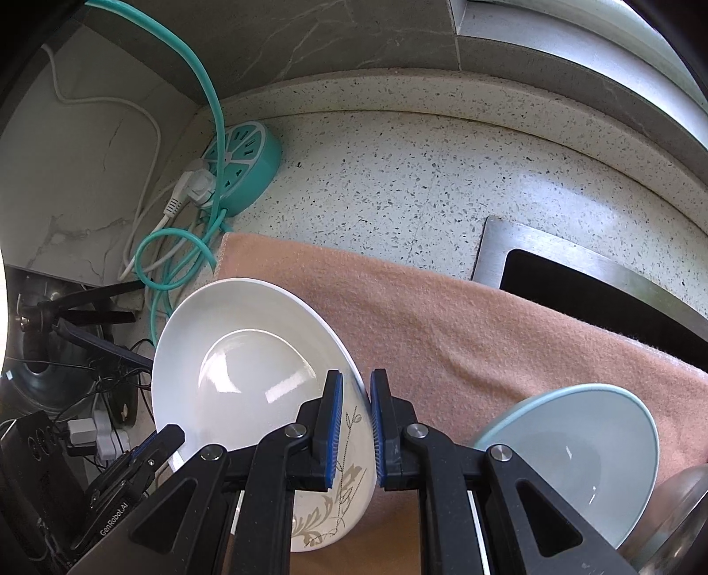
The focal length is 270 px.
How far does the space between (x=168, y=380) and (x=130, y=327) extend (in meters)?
0.251

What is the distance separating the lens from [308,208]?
0.226m

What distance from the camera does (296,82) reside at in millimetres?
204

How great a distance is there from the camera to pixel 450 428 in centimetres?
13.1

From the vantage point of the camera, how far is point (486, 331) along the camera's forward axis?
0.133 meters

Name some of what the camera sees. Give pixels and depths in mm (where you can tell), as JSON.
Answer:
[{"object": "pink-tan cloth", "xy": [464, 327], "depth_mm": 137}, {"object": "pale green bowl", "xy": [575, 455]}]

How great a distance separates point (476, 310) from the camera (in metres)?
0.136

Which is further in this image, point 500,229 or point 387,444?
point 500,229

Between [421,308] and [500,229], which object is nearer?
[421,308]

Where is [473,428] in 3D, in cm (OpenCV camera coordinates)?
(6.3, 6.5, 12.7)

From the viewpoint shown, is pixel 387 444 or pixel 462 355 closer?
pixel 387 444

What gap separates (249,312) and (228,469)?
4.39 inches

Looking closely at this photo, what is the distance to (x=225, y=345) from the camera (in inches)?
7.07

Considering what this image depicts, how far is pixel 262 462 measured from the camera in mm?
65

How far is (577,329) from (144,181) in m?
0.467

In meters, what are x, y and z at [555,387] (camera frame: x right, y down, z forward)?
(0.109, 0.043, 0.115)

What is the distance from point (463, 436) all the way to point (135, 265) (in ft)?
0.965

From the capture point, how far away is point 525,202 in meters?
0.164
